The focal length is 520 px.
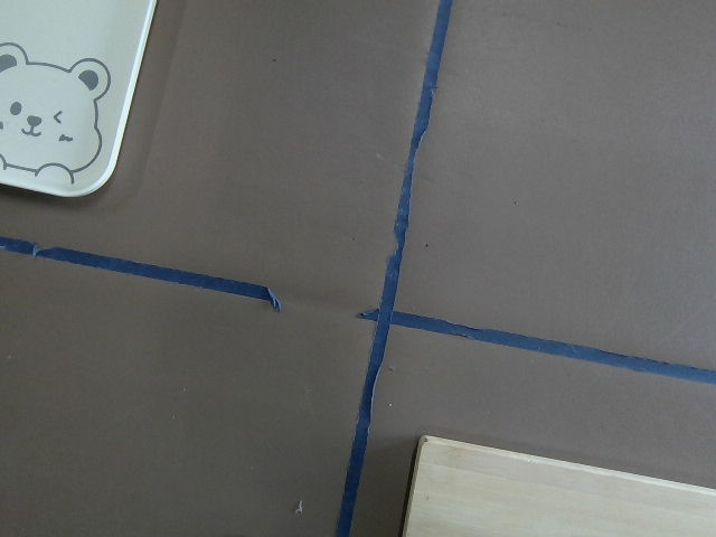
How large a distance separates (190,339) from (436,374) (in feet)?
0.609

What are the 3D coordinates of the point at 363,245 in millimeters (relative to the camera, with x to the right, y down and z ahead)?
(3, -16, 391)

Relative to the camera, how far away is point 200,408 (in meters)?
0.385

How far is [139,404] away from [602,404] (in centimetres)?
34.2

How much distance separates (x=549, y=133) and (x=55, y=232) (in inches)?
15.17

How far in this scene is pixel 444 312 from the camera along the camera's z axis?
38.6 cm

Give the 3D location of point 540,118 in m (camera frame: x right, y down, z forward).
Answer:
(0.139, -0.114, 0.395)

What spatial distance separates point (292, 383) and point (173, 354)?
9.2 cm

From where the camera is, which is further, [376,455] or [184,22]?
[184,22]

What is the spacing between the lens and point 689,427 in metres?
0.376

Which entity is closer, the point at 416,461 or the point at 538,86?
the point at 416,461

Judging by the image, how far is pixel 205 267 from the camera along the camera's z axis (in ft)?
1.286

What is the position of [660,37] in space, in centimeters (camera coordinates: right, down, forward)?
(23.3, -17.7, 39.8)

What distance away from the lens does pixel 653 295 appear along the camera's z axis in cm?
38.4

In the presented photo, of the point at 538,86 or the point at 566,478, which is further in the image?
the point at 538,86

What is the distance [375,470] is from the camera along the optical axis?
37.8 centimetres

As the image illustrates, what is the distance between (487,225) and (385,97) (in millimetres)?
125

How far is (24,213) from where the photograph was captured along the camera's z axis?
0.397 m

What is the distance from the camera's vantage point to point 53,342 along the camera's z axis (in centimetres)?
39.0

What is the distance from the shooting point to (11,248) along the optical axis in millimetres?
396

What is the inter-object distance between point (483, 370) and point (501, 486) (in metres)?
0.080
